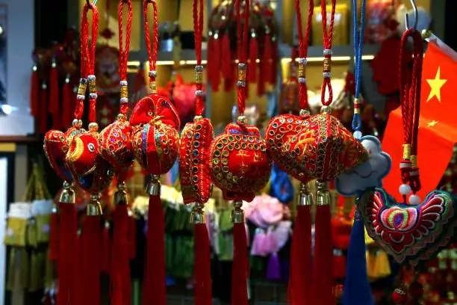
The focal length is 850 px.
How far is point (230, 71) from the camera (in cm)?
157.3
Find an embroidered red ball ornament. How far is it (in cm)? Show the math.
Location: (324, 148)
Endpoints: (284, 143), (367, 152)
Size in pixels = sqrt((367 - 284)^2 + (152 - 143)^2) = 83 px
Actual size ≈ 7.1 cm
Depth = focal length * actual size / size in pixels = 850 * 7.1 / 83 = 72.7 cm
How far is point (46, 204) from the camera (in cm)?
159.3
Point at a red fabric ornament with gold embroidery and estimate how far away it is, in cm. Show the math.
Location: (196, 161)
Endpoints: (194, 202), (197, 118)
Size in pixels = sqrt((197 - 194)^2 + (202 - 118)^2) = 84 px
Actual size ≈ 7.6 cm
Depth = focal length * actual size / size in pixels = 850 * 7.6 / 84 = 76.9 cm
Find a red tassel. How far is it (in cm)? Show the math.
Location: (54, 97)
Endpoints: (53, 60), (56, 128)
Size in pixels = sqrt((56 - 53)^2 + (128 - 60)^2) = 68 px
Actual size ≈ 12.8 cm
Depth = focal length * actual size / size in pixels = 850 * 12.8 / 68 = 160.0 cm
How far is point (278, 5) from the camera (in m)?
1.637
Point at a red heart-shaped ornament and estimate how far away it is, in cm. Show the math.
Location: (409, 224)
Endpoints: (361, 216), (454, 231)
Size in pixels = sqrt((454 - 361)^2 + (231 - 216)^2) = 94 px
Actual size ≈ 7.8 cm
Depth = focal length * actual size / size in pixels = 850 * 7.8 / 94 = 70.5 cm
